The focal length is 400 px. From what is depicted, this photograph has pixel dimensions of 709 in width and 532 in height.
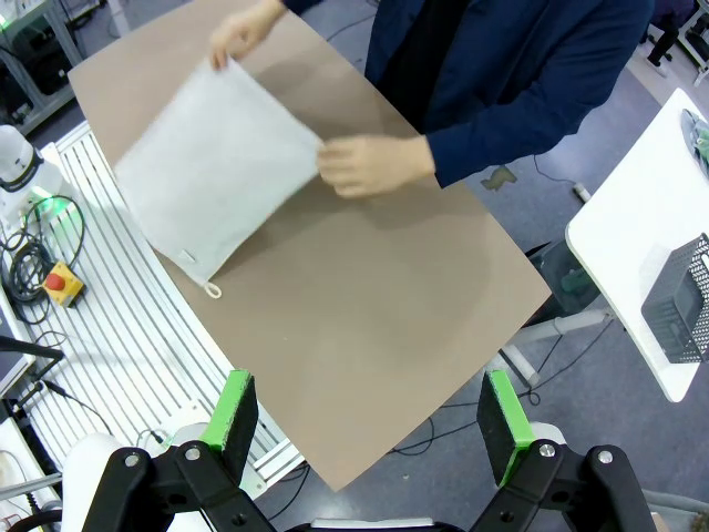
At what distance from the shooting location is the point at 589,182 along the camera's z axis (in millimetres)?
2010

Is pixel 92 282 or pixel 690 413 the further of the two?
pixel 690 413

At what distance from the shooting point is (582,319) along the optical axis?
1.112 meters

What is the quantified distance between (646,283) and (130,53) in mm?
1474

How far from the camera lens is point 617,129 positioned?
2.201 m

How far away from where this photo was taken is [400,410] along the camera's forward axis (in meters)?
0.695

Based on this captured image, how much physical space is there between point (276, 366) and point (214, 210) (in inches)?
11.45

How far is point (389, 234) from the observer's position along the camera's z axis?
779 millimetres

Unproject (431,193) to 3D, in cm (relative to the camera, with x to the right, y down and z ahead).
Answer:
(15.7, -17.0, 81.7)

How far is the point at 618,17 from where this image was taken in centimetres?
42.5

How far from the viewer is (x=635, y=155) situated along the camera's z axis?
97.5 centimetres

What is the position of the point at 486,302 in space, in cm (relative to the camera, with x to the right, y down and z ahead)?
(26.0, 5.4, 77.3)

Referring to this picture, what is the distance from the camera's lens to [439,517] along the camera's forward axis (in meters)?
1.470

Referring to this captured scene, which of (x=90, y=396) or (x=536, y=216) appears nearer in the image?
(x=90, y=396)

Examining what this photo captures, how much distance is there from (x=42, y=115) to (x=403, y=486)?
2479 millimetres

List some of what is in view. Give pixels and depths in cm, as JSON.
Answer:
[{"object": "towel", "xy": [216, 166], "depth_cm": 63.2}, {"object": "basket", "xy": [678, 316], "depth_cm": 71.4}, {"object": "red button", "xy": [55, 283], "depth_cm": 69.3}]

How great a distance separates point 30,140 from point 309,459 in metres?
2.172

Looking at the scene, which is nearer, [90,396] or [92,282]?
[90,396]
